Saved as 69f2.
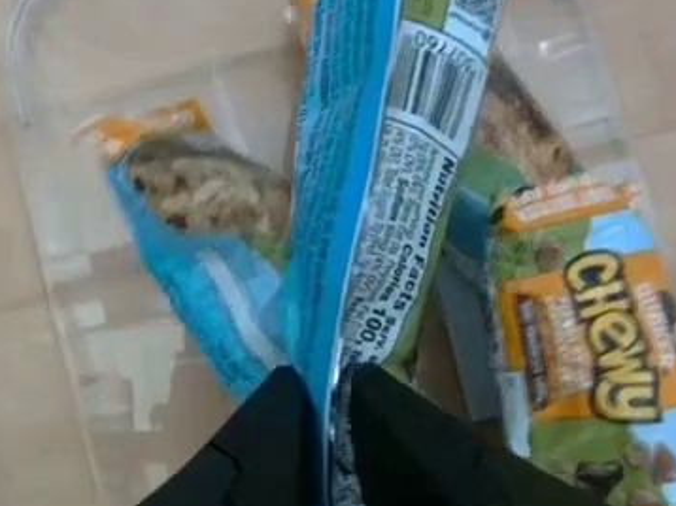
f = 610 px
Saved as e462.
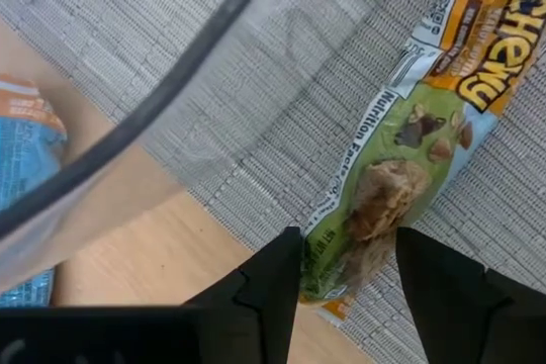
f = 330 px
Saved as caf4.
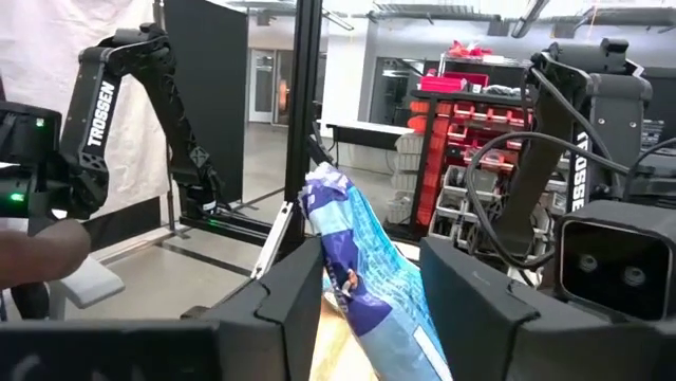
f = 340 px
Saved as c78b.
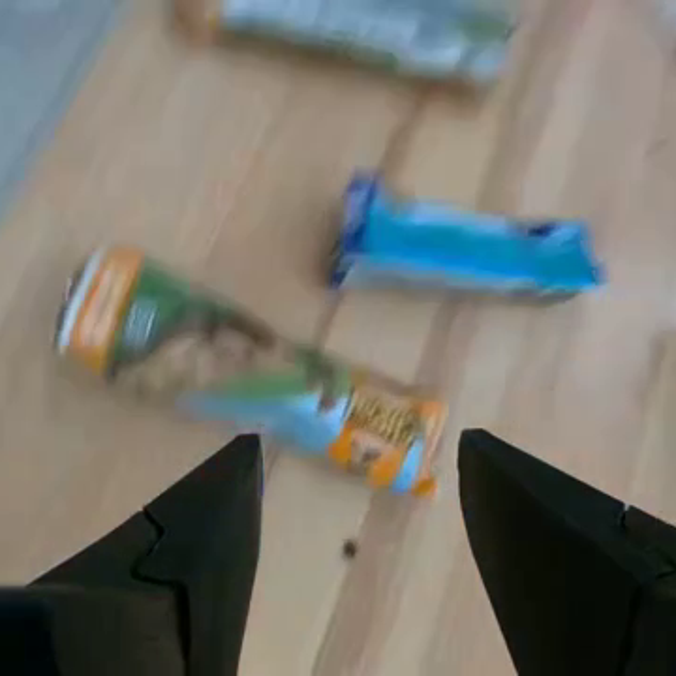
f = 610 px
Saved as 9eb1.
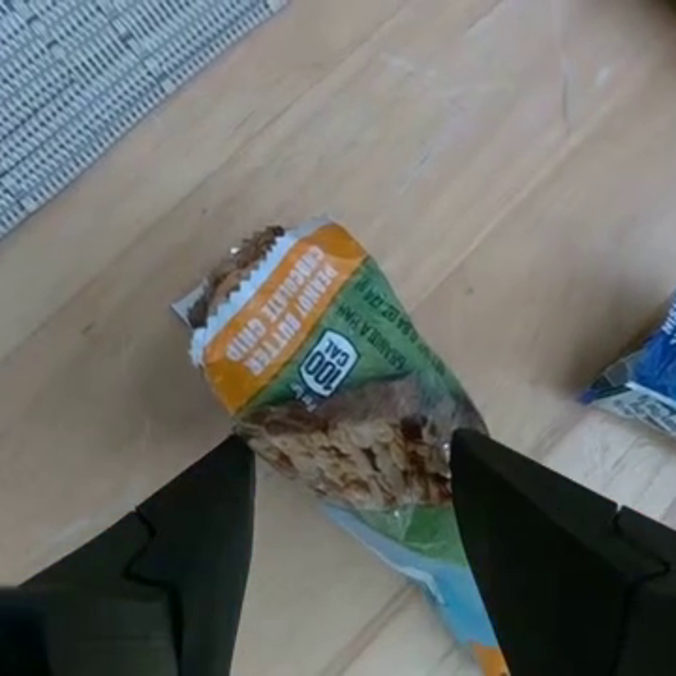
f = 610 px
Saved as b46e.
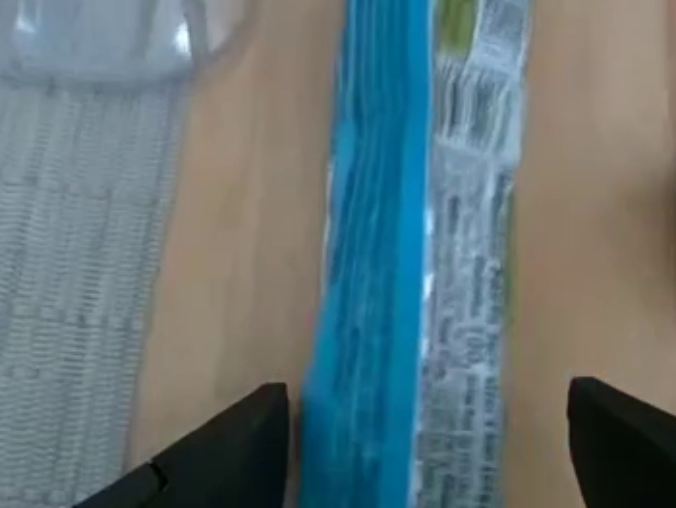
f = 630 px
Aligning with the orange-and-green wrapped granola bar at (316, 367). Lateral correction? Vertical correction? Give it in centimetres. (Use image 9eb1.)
0.6 cm to the left, then 1.7 cm up
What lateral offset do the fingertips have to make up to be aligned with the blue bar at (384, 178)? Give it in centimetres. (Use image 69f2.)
1.0 cm to the right
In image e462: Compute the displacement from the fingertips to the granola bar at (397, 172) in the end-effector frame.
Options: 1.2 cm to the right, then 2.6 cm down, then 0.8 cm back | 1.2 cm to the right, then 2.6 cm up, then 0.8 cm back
1.2 cm to the right, then 2.6 cm up, then 0.8 cm back
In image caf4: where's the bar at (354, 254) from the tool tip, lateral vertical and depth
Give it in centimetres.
0.6 cm to the left, then 0.0 cm down, then 0.2 cm back
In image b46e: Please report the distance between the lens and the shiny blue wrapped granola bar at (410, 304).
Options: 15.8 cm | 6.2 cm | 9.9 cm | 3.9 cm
9.9 cm
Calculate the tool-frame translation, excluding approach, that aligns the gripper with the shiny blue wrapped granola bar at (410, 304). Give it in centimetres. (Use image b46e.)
0.3 cm to the left, then 1.9 cm up
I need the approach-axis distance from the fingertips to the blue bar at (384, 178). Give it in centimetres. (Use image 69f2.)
0.6 cm
